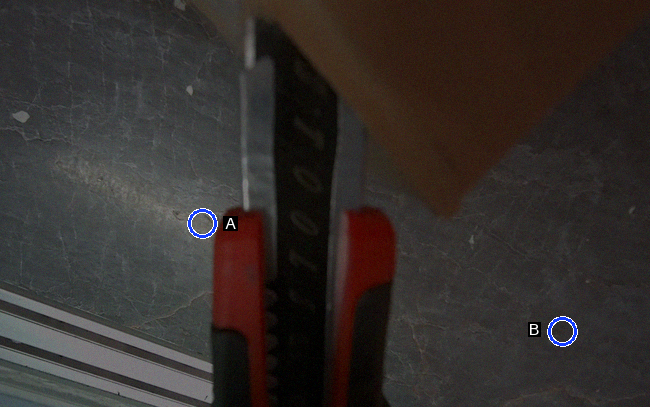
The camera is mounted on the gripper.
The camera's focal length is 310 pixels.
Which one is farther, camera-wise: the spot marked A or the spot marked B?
the spot marked B

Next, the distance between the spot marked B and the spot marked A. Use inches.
roughly 13 inches

